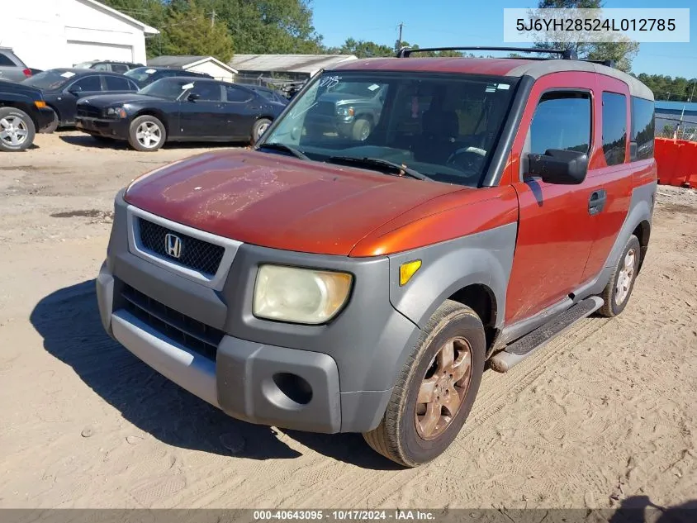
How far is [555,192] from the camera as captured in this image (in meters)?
3.65

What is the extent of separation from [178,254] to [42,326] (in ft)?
6.94

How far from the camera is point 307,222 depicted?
2.68 meters

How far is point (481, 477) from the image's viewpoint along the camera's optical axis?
3.12m

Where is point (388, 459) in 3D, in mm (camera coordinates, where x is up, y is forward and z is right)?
(-1053, 3217, 213)

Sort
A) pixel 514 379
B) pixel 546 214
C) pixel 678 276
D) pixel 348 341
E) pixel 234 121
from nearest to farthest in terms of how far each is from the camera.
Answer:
pixel 348 341, pixel 546 214, pixel 514 379, pixel 678 276, pixel 234 121

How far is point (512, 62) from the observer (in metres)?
3.83

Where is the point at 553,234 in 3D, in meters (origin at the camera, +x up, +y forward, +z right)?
(0.17, 3.70, 1.25)

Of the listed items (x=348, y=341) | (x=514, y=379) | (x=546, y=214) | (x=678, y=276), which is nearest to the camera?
(x=348, y=341)

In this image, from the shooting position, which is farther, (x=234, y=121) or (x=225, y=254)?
(x=234, y=121)

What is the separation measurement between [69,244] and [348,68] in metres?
3.67

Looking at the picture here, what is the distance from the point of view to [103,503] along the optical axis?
2.75 meters

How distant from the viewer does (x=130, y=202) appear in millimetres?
3259

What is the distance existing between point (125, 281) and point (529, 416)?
8.18 feet

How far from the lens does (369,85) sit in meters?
4.05

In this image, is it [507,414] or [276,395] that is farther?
[507,414]

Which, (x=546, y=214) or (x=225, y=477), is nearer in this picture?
(x=225, y=477)

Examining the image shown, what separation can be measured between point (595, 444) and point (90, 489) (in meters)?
2.71

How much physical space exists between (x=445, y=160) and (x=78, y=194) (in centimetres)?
690

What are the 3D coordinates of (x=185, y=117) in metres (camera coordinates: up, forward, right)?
(3.25, 13.68, -3.69)

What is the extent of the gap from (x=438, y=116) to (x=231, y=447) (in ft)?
7.33

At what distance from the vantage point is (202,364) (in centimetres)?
275

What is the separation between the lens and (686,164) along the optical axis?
1332 cm
